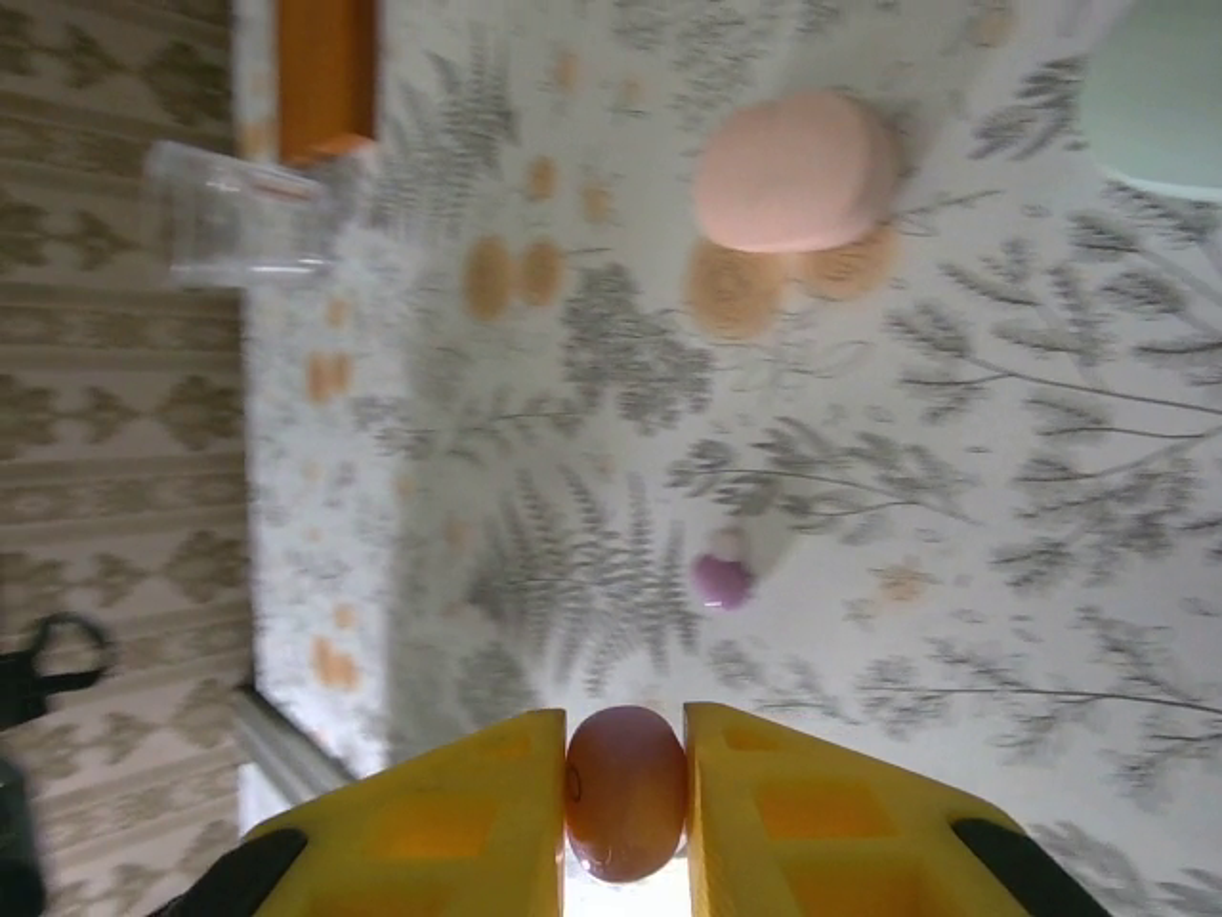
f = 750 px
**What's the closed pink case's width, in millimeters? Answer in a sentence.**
To fit around the closed pink case, the fingers should spread 58 mm.

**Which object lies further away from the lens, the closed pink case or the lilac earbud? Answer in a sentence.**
For the closed pink case versus the lilac earbud, the deeper object is the lilac earbud.

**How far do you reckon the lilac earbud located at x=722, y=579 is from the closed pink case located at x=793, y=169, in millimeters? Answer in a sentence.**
The vector from the lilac earbud to the closed pink case has a length of 128 mm.

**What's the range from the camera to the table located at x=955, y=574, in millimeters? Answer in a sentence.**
The distance from the camera to the table is 202 mm.

